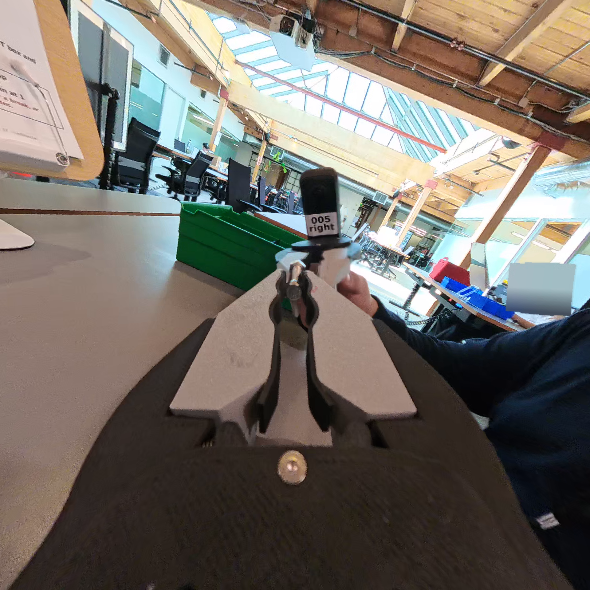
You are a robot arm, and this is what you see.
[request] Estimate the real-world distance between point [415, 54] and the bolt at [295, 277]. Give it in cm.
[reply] Point [415, 54] and the bolt at [295, 277] sit about 478 cm from each other.
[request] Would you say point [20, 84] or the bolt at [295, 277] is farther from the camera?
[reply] Depth comparison of point [20, 84] and the bolt at [295, 277]: the farther is point [20, 84].
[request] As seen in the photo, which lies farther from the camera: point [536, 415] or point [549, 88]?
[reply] Of point [536, 415] and point [549, 88], the one with the larger depth is point [549, 88].
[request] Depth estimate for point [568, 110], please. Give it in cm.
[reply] Seen from the camera, point [568, 110] lies at a depth of 318 cm.
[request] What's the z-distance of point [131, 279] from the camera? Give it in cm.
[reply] From the viewpoint of this photo, point [131, 279] is 34 cm away.
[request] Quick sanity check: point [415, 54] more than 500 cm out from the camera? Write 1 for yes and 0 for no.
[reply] 0
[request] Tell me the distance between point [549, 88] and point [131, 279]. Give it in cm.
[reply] The segment joining point [549, 88] and point [131, 279] has a length of 516 cm.
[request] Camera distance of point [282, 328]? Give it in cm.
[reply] Along the camera's viewing axis, point [282, 328] is 38 cm out.
